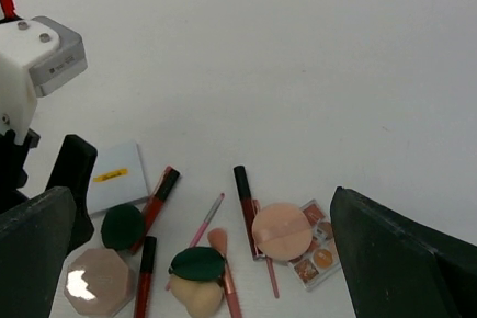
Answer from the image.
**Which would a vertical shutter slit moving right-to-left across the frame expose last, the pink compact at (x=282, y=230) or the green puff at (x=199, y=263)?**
the green puff

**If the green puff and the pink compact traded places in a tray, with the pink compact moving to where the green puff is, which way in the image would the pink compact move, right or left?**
left

